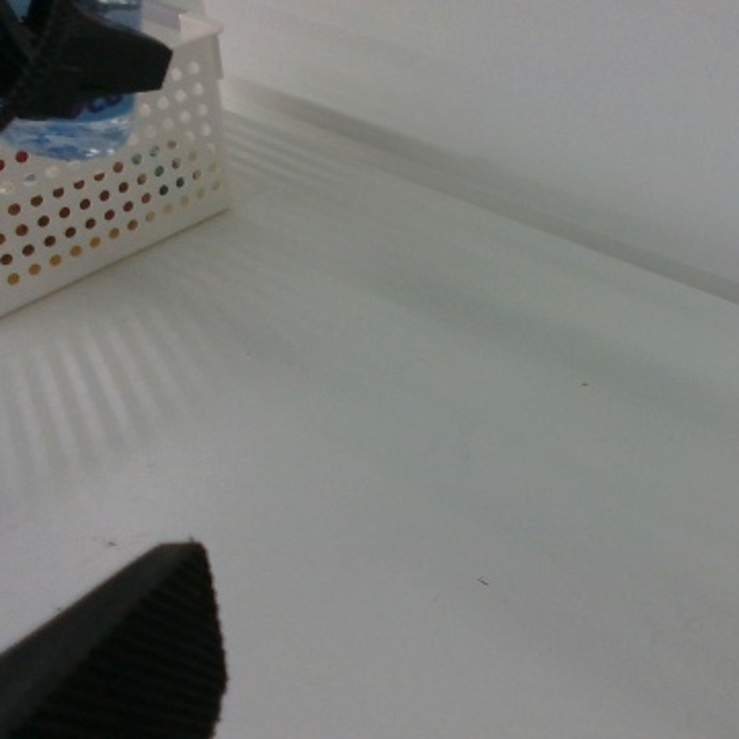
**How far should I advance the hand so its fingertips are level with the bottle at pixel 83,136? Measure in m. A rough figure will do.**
Approximately 0.33 meters.

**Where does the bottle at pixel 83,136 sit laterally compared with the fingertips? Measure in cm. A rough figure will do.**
Around 20 centimeters to the left.

